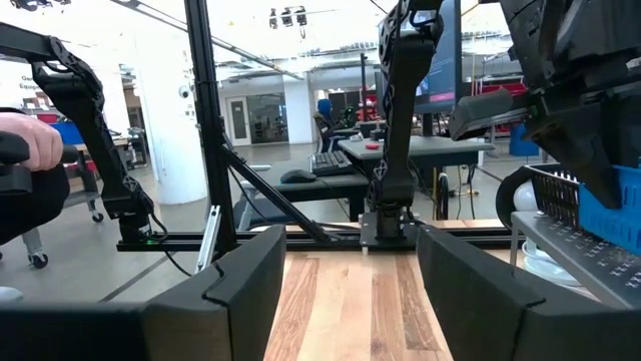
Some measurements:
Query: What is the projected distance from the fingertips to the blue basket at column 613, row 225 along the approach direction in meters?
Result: 0.110 m or so.
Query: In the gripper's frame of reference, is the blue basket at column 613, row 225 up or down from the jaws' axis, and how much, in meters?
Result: It's 0.055 m down.
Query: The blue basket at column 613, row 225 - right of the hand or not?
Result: yes
